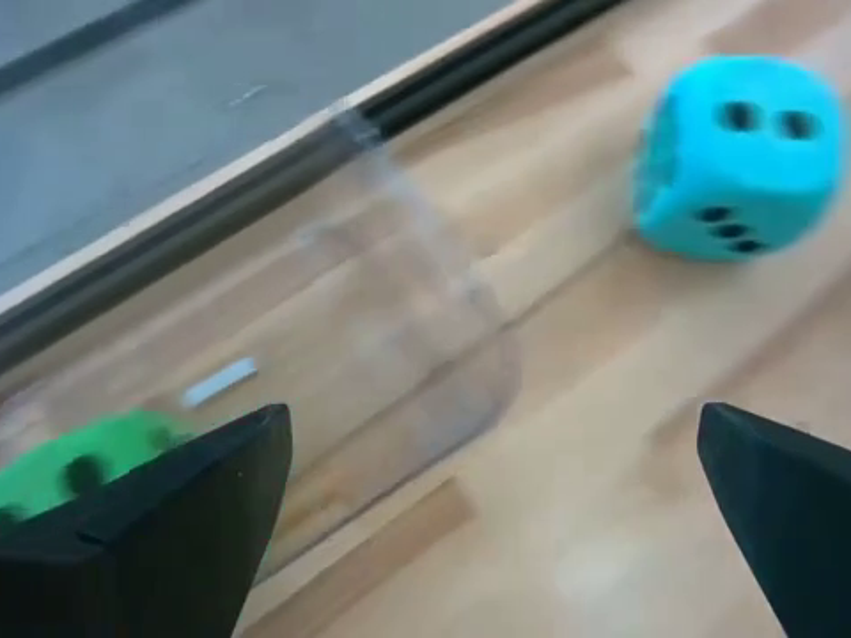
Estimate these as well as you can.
<question>If this photo were mirrored left to right, would the bright green die near 96,452 end up on the left half?</question>
<answer>No</answer>
<question>Which side of the gripper, from the camera's view, would an incorrect description put the bright green die near 96,452 on, right or left?</question>
<answer>Right</answer>
<question>Suppose the image is rotated 180 degrees. Which of the bright green die near 96,452 or the teal die near 743,160 would end up nearer the top edge?</question>
<answer>The bright green die</answer>
<question>To get the teal die near 743,160 out of the picture by the shortest sideways route, do I slide it right or left?</question>
<answer>Right</answer>
